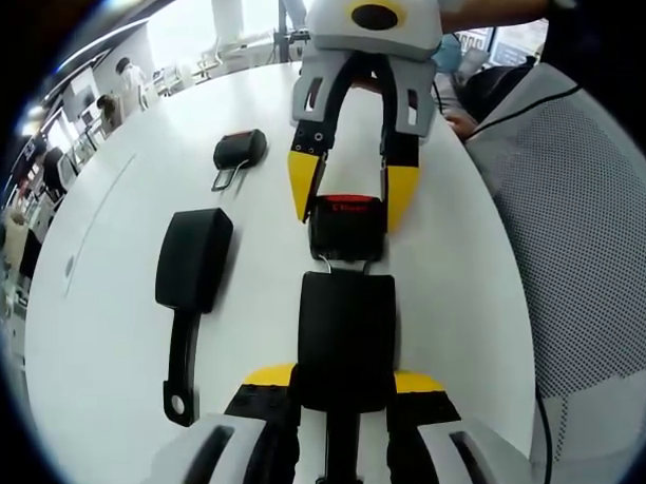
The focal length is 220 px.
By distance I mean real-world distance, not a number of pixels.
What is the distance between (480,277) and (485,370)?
2.82 inches

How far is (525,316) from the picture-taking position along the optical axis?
0.12 m

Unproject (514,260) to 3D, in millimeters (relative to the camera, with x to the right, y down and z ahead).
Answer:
(169, 13, 145)

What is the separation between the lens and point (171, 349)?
0.12m

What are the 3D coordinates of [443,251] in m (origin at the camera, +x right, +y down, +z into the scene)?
(0.092, 0.006, 0.154)

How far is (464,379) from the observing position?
0.10 m

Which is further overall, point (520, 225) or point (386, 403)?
point (520, 225)

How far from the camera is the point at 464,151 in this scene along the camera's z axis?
8.87 inches

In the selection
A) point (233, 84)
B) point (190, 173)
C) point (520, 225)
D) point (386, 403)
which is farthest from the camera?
point (233, 84)

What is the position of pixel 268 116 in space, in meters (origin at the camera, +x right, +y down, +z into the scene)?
(-0.080, -0.180, 0.278)

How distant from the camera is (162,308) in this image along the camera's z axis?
0.14m

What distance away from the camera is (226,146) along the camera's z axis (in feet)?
0.67

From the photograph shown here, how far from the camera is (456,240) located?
6.22 inches

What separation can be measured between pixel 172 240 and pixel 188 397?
0.360 feet

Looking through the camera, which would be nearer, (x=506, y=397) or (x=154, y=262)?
(x=506, y=397)

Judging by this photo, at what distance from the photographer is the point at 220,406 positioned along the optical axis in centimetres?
10.6

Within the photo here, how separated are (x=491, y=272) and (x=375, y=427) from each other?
14.4cm

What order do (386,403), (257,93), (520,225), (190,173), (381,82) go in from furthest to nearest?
(257,93) → (190,173) → (520,225) → (381,82) → (386,403)

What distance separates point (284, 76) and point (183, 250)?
46.6 centimetres

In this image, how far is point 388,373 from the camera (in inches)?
3.46

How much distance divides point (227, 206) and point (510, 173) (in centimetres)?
29.9

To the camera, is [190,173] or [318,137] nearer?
[318,137]

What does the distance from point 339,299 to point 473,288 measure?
10.8cm
